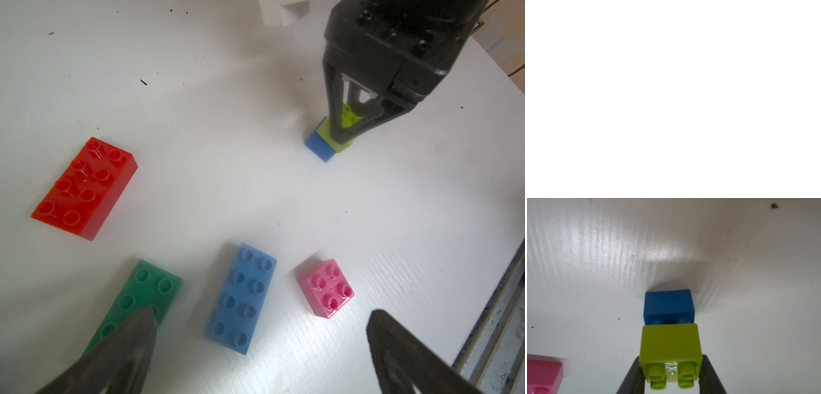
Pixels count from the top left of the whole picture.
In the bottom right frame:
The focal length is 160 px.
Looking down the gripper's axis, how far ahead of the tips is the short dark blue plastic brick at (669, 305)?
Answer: Looks like 22 millimetres.
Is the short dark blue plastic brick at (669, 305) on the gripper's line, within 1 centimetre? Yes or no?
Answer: No
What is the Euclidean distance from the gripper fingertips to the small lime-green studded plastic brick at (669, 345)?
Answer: 20 millimetres from the fingertips.
